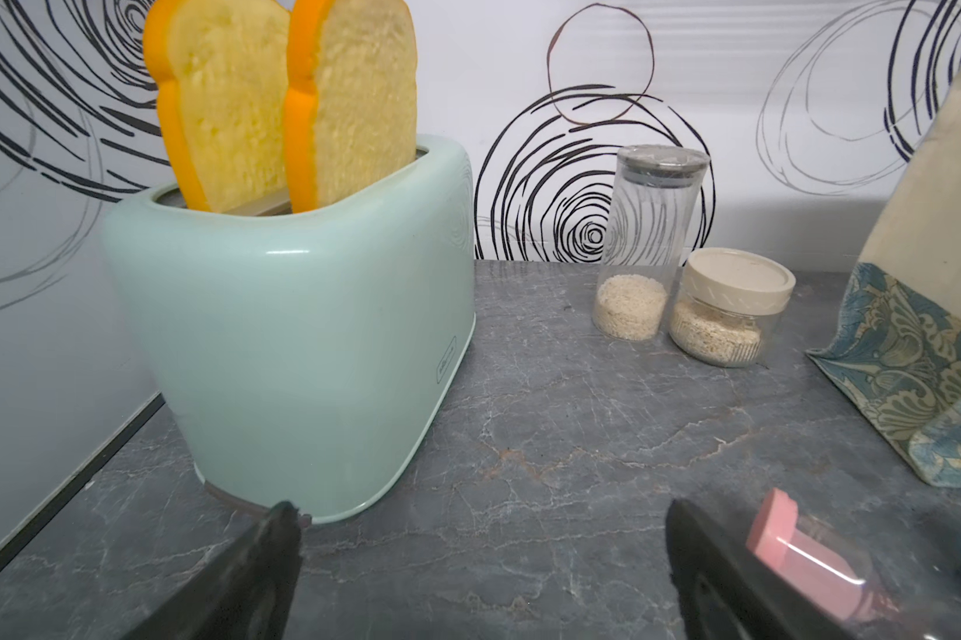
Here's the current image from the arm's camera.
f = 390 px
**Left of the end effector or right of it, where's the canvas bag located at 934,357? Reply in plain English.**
Horizontally, the canvas bag located at 934,357 is offset from the gripper to the right.

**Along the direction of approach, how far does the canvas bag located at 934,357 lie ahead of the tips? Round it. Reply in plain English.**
The approach depth from the fingertips to the canvas bag located at 934,357 is about 15 cm.

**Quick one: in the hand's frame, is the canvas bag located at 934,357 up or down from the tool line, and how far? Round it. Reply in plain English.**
The up/down move of the end effector in its own frame that lines it up with the canvas bag located at 934,357 is 6 cm down.

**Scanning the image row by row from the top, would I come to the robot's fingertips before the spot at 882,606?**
Yes.

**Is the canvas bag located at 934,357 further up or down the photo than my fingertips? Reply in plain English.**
In the photo, the canvas bag located at 934,357 appears further up.

